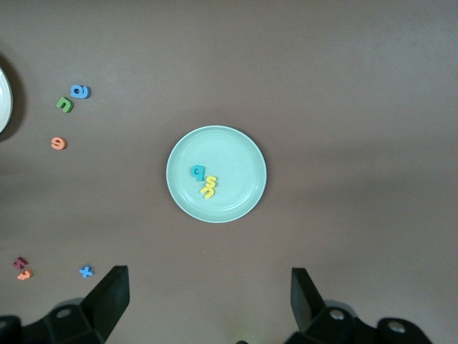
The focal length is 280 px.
(1) How much does the wrist need to advance for the fingertips to be even with the blue plate located at (230, 157) (cm)? Just the number.
Solution: 40.5
(2) Should the arm shift up or down, in the image from its camera, to be aimed at the blue plate located at (230, 157)?
Solution: up
(3) Whether the blue plate located at (230, 157) is to the gripper's right.
Solution: Yes
